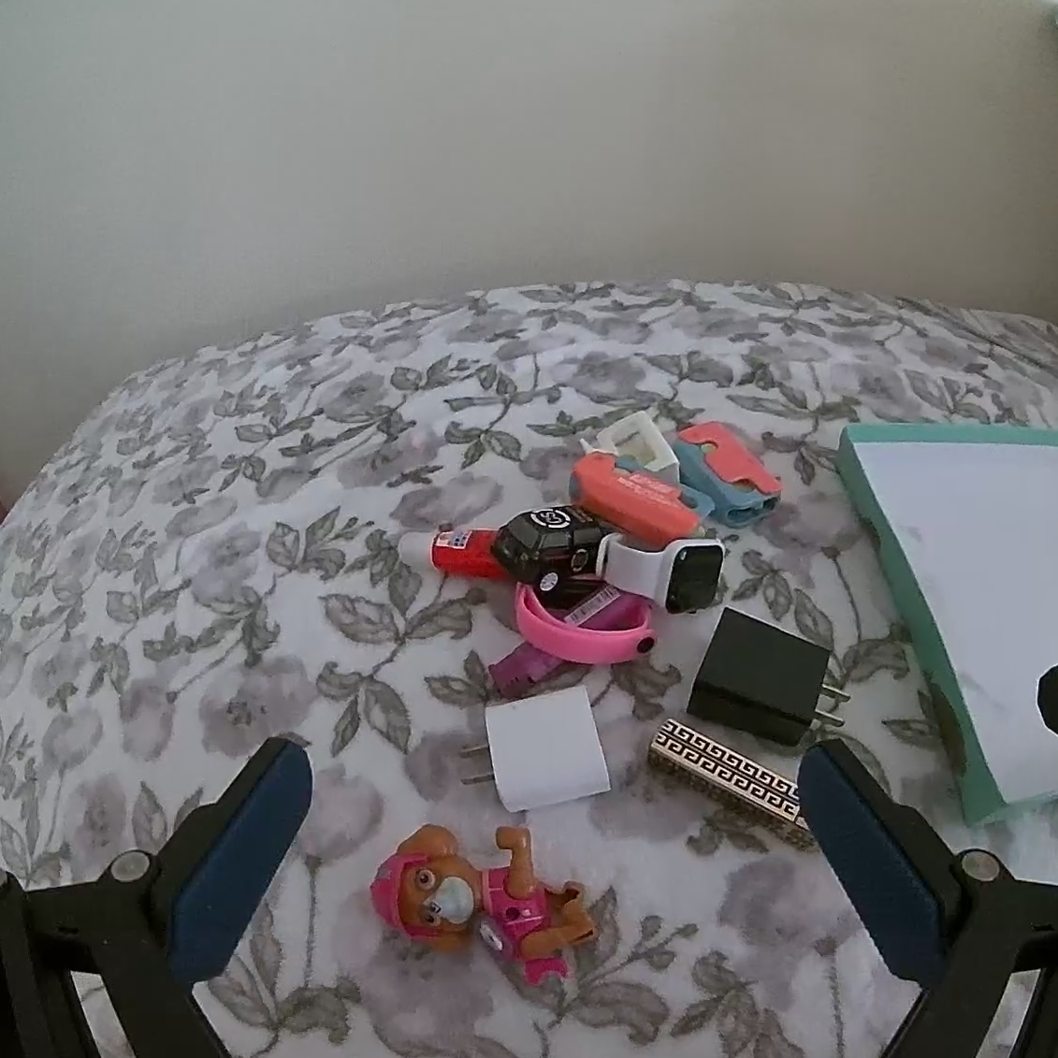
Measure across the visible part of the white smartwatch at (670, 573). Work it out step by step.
Actual size ≈ 5.8 cm
Edges: (596, 570), (719, 576)
Apparent size = √((719 − 596)² + (576 − 570)²) = 123 px
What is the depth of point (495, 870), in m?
0.186
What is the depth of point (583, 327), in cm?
47.4
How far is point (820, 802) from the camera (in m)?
0.095
